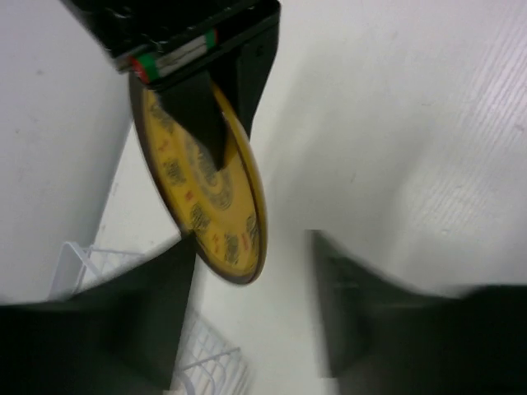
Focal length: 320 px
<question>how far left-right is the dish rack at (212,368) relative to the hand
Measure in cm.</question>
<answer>Probably 6.6 centimetres left.</answer>
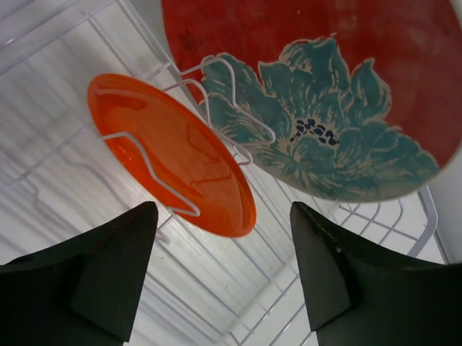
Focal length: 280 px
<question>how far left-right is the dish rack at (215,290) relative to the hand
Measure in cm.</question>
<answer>Probably 1.5 centimetres left.</answer>
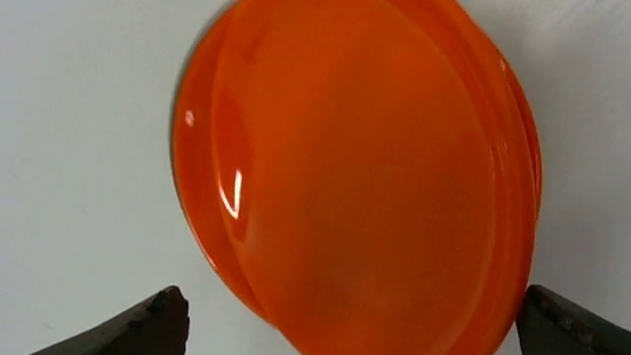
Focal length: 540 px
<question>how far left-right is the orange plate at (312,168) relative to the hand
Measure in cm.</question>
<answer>Probably 1.4 centimetres left.</answer>
